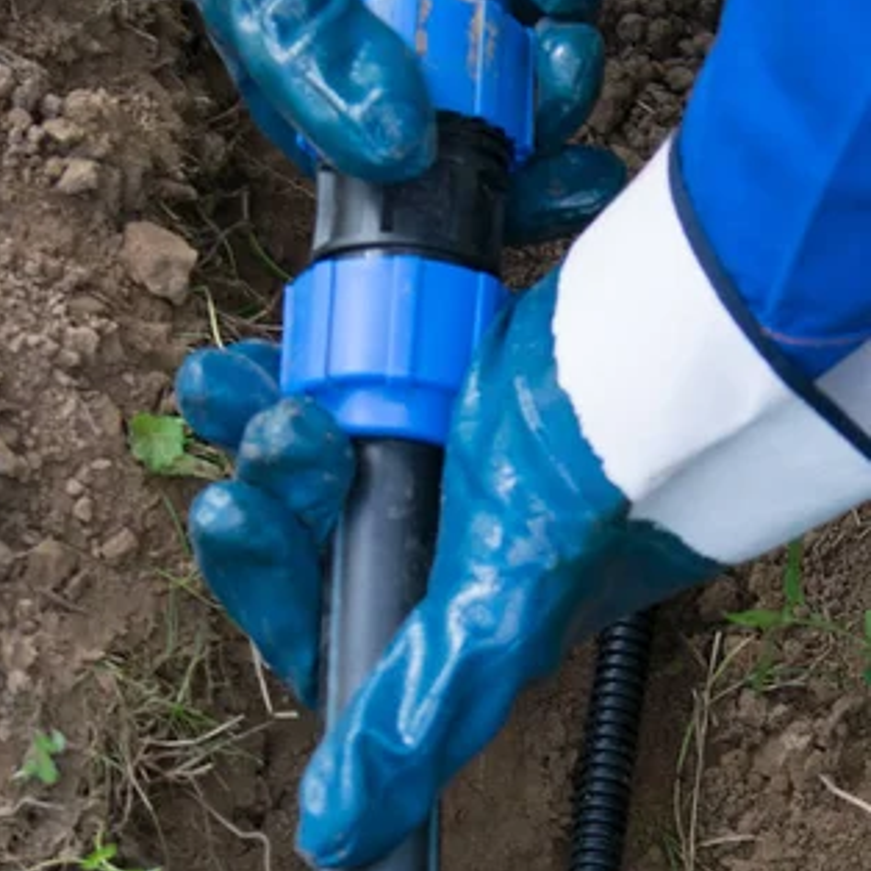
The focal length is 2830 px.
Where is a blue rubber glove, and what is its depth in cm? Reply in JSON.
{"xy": [478, 592], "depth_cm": 87.7}
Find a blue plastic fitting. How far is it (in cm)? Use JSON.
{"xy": [411, 300], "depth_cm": 92.2}
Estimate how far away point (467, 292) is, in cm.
93.0
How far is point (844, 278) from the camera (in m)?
0.814
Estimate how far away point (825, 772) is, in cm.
106.9
